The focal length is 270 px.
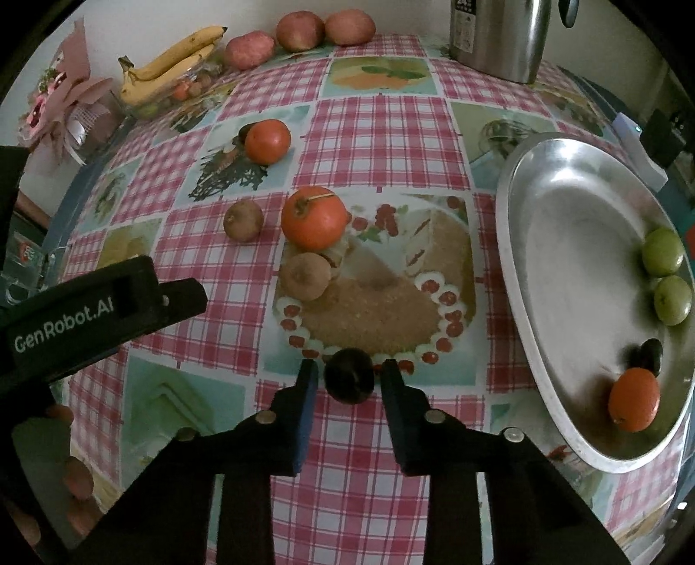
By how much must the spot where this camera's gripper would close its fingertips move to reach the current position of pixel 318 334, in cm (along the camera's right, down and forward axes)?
(-1.6, -1.7, 1.1)

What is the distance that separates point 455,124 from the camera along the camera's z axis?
0.567ft

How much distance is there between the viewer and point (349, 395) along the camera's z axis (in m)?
0.113

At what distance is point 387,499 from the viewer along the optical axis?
0.344 ft

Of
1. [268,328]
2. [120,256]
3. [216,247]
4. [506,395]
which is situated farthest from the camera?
[120,256]

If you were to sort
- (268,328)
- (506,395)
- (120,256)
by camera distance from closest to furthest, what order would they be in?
(506,395) < (268,328) < (120,256)

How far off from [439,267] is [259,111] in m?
0.240

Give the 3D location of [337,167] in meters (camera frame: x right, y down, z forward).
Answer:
(-0.006, -0.093, 0.173)

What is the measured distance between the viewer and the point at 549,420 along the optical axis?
4.09 inches

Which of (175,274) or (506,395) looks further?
(175,274)

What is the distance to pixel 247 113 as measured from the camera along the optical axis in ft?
0.724

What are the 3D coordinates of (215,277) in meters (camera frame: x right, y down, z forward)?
(-0.087, -0.014, 0.162)

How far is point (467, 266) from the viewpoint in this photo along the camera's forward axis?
138 mm

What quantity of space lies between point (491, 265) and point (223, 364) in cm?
16.6

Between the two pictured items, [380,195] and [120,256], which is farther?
[120,256]

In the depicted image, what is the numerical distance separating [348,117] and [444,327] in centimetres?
18.6

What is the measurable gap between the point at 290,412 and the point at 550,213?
0.193m

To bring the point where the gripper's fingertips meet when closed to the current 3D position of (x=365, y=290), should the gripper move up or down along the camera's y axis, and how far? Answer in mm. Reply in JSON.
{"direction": "up", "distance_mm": 41}

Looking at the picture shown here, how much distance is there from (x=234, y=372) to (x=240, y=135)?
0.192m

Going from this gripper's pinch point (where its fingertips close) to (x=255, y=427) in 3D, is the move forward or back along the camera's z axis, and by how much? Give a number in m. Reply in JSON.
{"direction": "back", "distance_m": 0.056}

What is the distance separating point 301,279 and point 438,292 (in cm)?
7.2

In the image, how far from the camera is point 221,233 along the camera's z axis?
0.566 ft

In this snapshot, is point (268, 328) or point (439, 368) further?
point (268, 328)

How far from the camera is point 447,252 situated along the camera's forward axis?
0.142 metres

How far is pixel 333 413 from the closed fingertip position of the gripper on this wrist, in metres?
0.023

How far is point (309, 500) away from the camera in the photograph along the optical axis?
0.110 meters

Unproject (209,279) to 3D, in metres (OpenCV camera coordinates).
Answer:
(-0.092, -0.013, 0.162)
